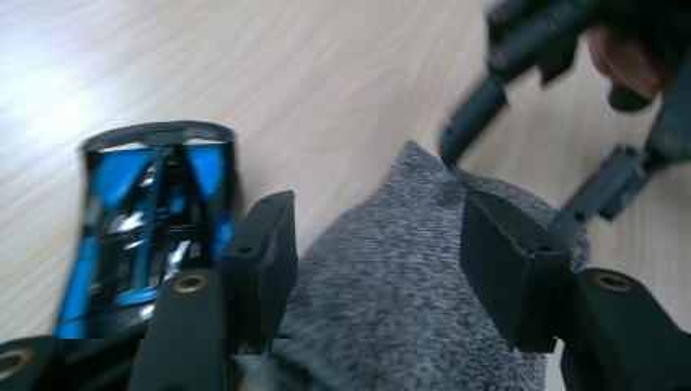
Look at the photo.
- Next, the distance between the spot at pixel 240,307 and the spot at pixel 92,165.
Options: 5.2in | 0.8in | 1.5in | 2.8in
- 5.2in
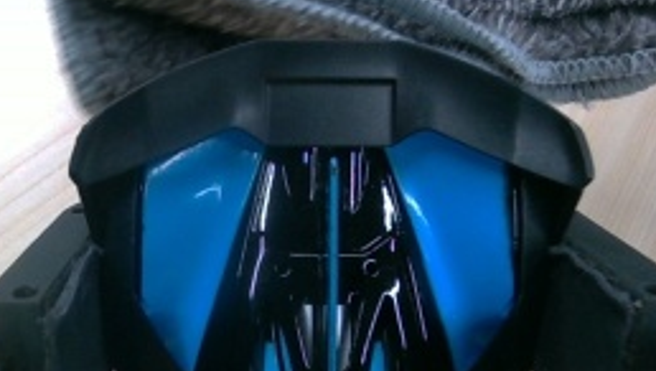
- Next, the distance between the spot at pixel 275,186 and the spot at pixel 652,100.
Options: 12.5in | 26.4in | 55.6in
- 12.5in
